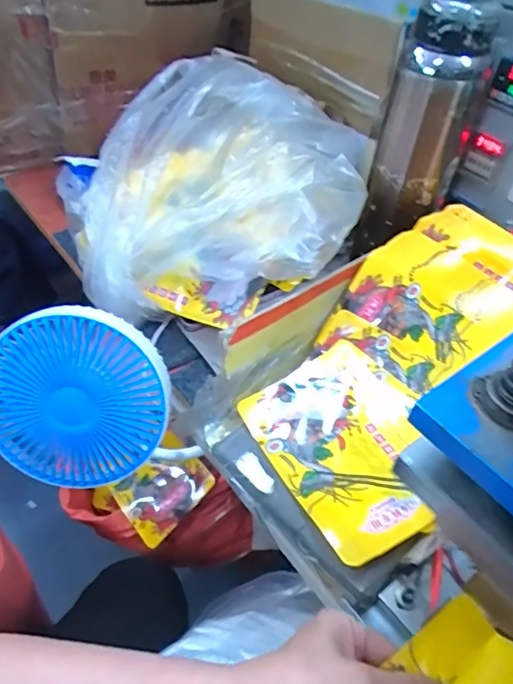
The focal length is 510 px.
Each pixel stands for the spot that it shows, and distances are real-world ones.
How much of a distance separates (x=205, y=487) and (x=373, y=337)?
0.296 m

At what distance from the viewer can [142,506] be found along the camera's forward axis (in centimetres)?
67.6

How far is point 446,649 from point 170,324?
0.402 meters

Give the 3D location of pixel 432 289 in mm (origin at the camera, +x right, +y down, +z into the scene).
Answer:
(178, -54, 519)

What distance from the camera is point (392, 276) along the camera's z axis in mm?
529

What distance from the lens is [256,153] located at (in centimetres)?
48.7

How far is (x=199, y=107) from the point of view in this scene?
1.746ft

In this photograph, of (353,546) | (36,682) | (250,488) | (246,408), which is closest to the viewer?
(36,682)

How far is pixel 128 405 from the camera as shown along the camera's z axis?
44.7 cm

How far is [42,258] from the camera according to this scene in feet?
3.350

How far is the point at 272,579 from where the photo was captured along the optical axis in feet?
1.807

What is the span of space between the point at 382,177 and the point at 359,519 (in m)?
0.365

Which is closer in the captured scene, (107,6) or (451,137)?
(451,137)

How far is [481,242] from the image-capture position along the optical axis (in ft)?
1.751

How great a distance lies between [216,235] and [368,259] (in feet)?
0.536

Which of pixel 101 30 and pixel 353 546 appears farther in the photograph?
pixel 101 30

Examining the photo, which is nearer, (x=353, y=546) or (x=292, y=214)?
(x=353, y=546)

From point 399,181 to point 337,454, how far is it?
312 mm

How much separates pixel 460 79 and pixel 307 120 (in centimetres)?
15.5

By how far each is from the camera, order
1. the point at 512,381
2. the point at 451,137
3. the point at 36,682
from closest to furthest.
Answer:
the point at 512,381, the point at 36,682, the point at 451,137

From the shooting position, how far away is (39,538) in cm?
115.9

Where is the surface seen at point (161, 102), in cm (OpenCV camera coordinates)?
(-9.8, -24.6, 52.5)

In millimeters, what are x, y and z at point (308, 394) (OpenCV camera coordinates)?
(49, 51, 488)
